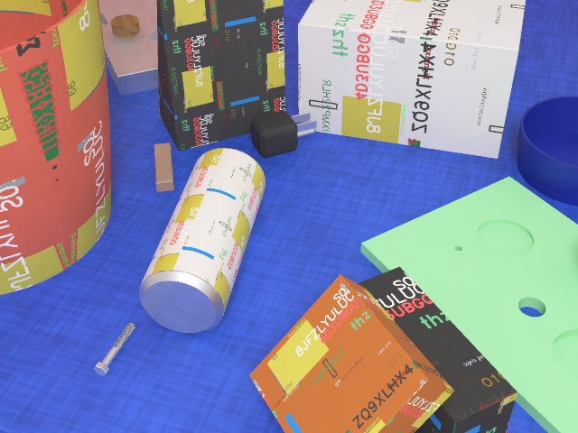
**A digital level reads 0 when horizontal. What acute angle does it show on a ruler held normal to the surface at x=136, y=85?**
0°

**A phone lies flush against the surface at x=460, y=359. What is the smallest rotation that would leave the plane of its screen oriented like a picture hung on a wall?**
90°

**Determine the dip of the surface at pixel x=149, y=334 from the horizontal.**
0°

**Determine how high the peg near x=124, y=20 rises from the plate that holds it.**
1.1 centimeters

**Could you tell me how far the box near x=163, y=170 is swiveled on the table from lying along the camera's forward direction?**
8°

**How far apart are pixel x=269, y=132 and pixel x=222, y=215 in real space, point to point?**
13.4 centimeters

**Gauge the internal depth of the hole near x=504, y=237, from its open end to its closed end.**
0.3 centimeters

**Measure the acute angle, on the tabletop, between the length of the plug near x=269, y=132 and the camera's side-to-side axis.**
22°

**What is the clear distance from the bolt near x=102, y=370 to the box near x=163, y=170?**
13.7 centimeters

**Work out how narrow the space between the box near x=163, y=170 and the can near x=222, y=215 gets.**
2.7 centimeters

